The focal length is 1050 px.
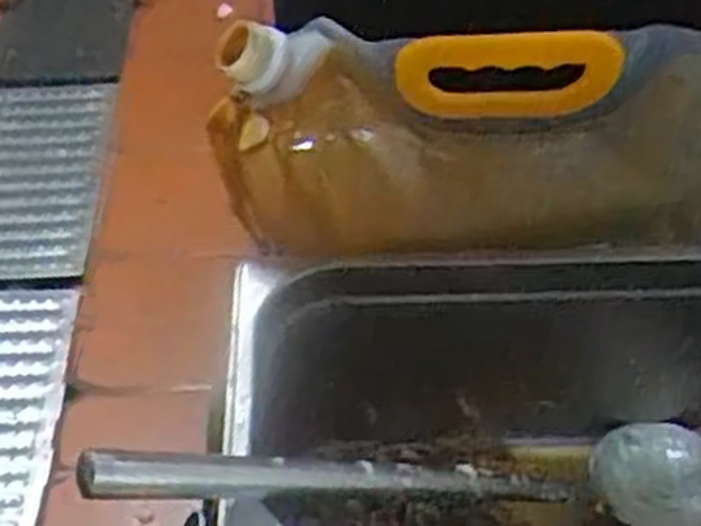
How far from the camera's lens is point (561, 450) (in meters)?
0.602

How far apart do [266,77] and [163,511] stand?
120.3 centimetres

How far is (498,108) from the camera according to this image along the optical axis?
0.491 metres

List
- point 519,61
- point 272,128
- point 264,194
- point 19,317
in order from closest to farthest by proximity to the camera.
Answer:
point 519,61, point 272,128, point 264,194, point 19,317

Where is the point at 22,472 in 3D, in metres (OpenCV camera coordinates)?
(-0.530, 0.339, 1.714)

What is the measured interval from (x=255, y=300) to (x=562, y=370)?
18.2cm

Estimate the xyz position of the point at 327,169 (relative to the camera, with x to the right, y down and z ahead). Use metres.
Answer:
(-0.012, -0.047, 0.530)

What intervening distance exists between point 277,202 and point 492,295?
0.414ft

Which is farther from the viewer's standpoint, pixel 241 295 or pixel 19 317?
pixel 19 317

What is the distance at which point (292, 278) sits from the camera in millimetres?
511

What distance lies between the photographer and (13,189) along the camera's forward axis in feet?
7.188

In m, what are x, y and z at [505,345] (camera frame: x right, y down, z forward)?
(0.084, 0.045, 0.565)

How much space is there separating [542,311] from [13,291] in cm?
159.5

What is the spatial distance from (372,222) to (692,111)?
17.6 cm

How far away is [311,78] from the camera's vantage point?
0.472 meters

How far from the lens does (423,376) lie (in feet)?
1.882

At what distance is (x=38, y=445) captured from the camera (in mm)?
1751

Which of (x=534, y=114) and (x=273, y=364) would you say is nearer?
(x=534, y=114)

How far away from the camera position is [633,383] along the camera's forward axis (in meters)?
0.587

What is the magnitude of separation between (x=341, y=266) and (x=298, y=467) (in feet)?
0.389

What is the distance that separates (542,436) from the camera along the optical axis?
1.971 ft

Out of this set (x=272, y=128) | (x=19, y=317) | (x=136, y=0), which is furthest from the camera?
(x=136, y=0)
